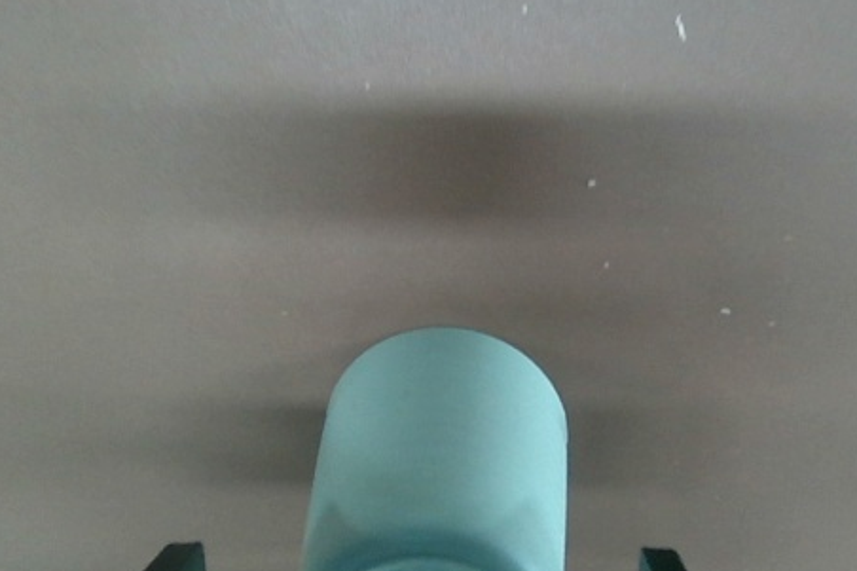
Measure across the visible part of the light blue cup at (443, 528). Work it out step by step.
Physical size ≈ 5.9 cm
Edge pixels: (307, 521), (564, 536)
Size in the image = √((564 − 307)² + (536 − 521)²) = 257 px
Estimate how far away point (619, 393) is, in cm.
22.1
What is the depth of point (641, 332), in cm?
21.5
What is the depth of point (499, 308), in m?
0.212
